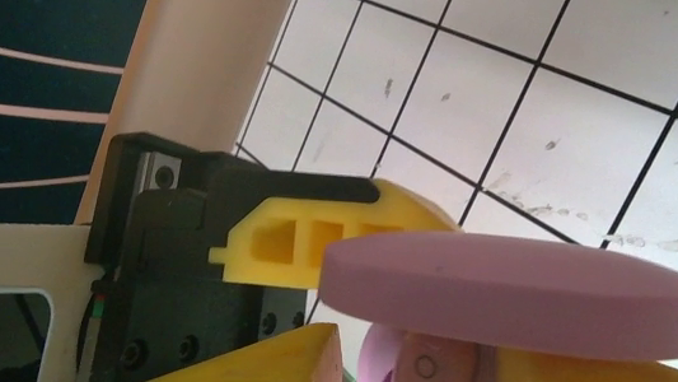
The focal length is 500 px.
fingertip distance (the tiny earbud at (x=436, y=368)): 0.3 inches
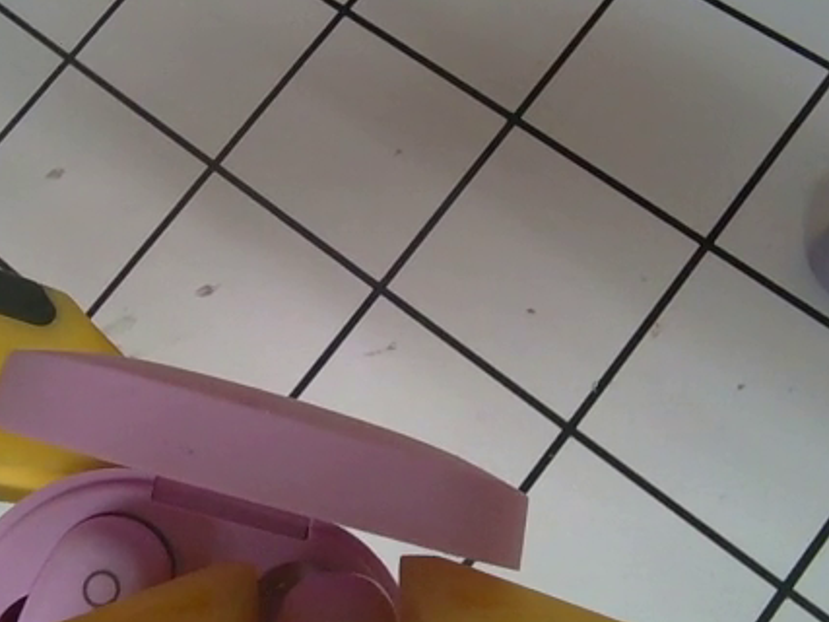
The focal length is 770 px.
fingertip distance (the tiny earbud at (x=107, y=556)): 1.0 inches
